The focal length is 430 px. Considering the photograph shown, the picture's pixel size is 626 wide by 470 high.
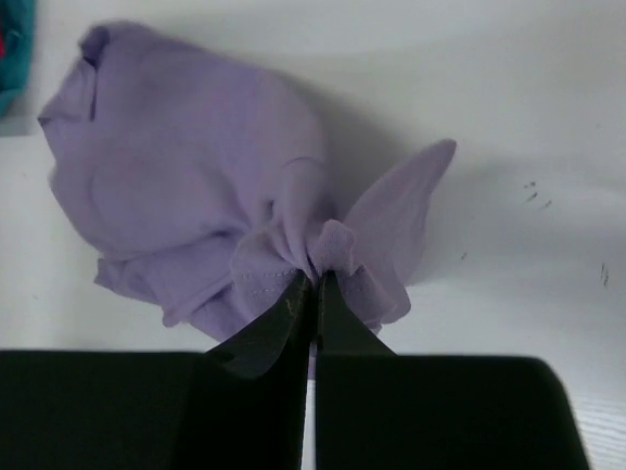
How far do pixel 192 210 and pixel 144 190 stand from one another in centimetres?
6.8

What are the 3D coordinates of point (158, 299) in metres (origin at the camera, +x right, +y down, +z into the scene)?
(-0.179, 0.075, 0.507)

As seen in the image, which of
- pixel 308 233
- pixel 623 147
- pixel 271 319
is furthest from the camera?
pixel 623 147

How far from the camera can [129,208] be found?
0.49m

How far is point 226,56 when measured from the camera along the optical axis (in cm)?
48.2

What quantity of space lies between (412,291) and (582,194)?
17.5 cm

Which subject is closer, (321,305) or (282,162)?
(321,305)

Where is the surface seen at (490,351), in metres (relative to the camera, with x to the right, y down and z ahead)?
(0.168, 0.109, 0.394)

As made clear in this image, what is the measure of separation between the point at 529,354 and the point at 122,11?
1.989 feet

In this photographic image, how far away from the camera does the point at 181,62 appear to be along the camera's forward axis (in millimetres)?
473

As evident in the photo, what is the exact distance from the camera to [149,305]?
21.24 inches

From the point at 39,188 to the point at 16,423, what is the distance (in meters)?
0.67

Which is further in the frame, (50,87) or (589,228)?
(50,87)

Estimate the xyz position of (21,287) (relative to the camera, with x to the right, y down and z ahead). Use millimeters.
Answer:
(-414, 74, 622)

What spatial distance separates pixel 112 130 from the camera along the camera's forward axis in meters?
0.51

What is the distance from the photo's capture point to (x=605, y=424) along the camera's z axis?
14.26 inches

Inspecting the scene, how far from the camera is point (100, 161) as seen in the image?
1.684ft

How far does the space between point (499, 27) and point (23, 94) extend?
0.62 meters

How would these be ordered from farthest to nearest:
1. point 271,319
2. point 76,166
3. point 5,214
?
1. point 5,214
2. point 76,166
3. point 271,319

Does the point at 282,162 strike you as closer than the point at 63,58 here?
Yes

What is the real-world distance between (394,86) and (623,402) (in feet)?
1.16

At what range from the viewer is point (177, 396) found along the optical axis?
0.03 metres

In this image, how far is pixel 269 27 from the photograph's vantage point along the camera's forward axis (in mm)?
460
